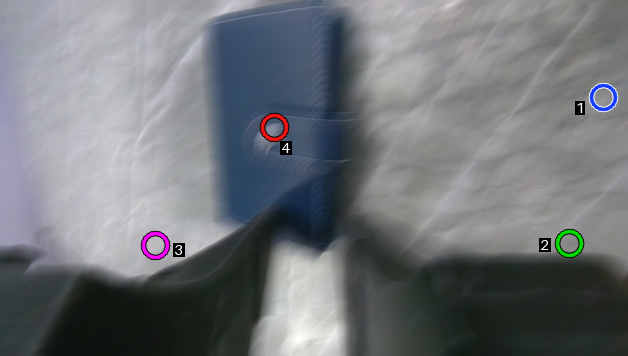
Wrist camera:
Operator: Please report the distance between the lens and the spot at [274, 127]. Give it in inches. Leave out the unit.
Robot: 5
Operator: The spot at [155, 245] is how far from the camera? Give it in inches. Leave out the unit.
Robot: 11
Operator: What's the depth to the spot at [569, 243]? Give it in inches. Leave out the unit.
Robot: 4
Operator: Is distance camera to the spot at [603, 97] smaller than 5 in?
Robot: Yes.
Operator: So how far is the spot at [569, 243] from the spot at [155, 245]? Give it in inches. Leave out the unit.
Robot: 11
